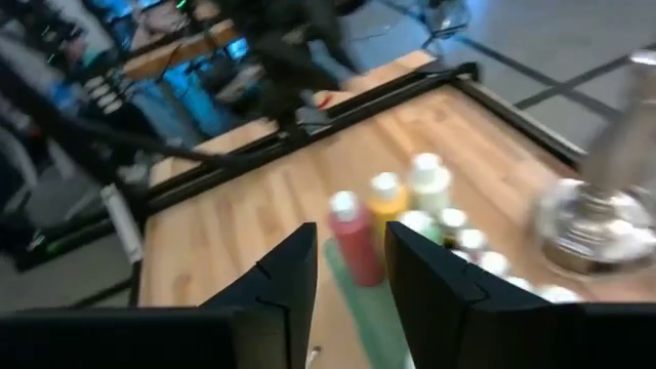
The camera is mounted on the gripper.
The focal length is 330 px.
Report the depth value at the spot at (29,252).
67.8cm
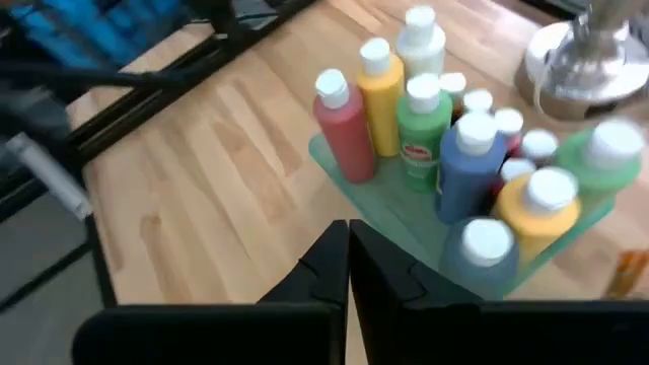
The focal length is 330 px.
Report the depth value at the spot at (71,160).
56.6cm
